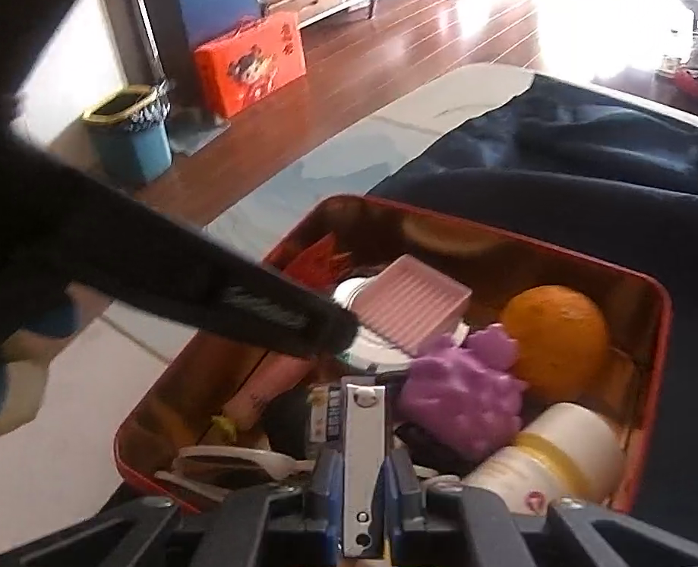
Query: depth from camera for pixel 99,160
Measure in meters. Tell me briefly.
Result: From where the picture was taken, pixel 99,160 is about 1.891 meters away.
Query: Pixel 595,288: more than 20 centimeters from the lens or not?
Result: yep
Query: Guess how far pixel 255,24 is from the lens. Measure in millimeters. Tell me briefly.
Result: Pixel 255,24 has a depth from the camera of 2162 millimeters.
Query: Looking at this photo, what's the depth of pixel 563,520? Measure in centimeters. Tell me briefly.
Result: Pixel 563,520 is at a depth of 7.9 centimeters.
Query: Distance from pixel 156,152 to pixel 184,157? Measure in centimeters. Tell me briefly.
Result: The vector from pixel 184,157 to pixel 156,152 has a length of 15.5 centimeters.
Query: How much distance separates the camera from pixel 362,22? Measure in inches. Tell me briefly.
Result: From the lens, pixel 362,22 is about 117.3 inches away.
